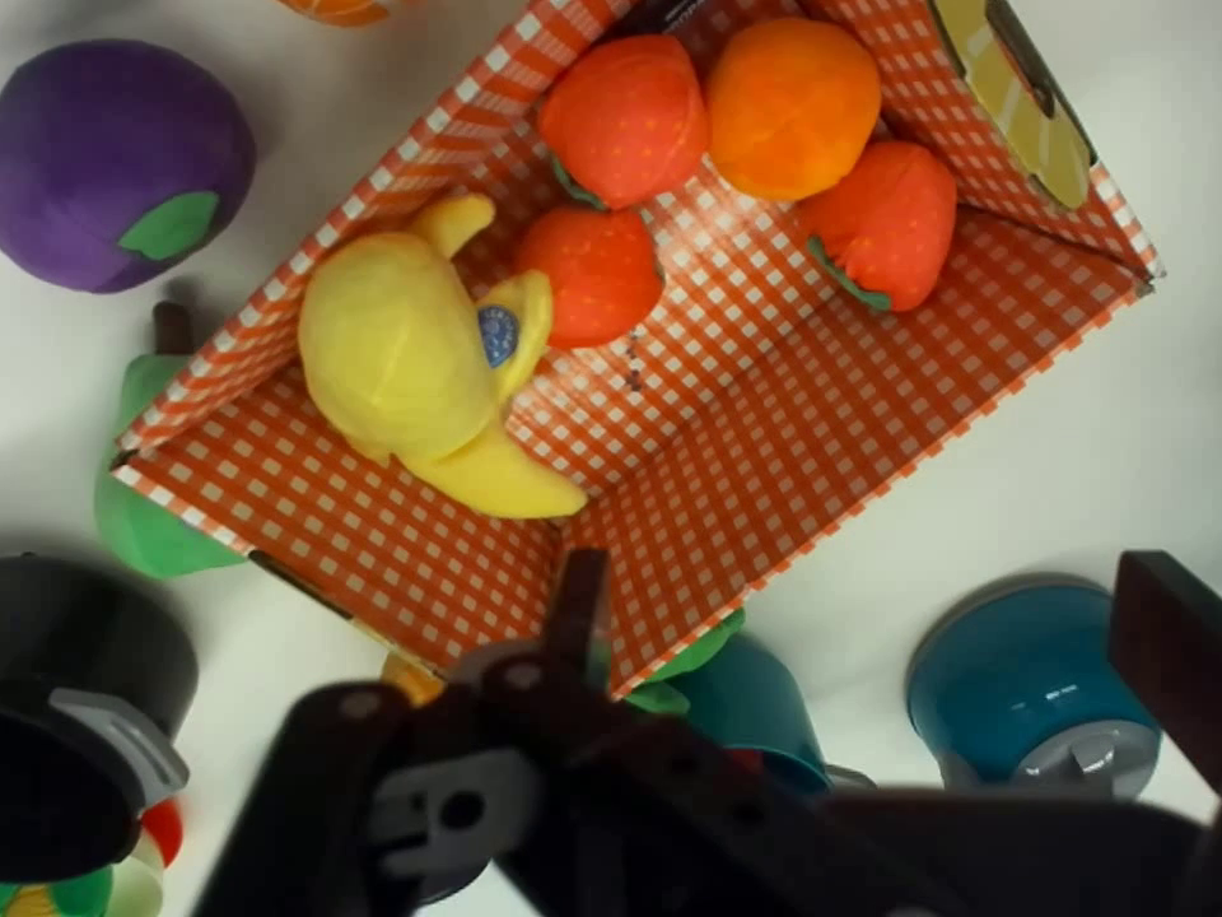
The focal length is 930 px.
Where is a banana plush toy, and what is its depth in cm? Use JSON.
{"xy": [420, 354], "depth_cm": 25.1}
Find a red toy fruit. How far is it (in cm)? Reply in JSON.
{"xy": [878, 224], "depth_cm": 30.9}
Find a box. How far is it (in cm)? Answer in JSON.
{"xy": [731, 424], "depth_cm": 37.3}
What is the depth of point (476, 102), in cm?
24.0
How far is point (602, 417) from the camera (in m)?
0.385
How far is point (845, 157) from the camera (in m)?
0.301
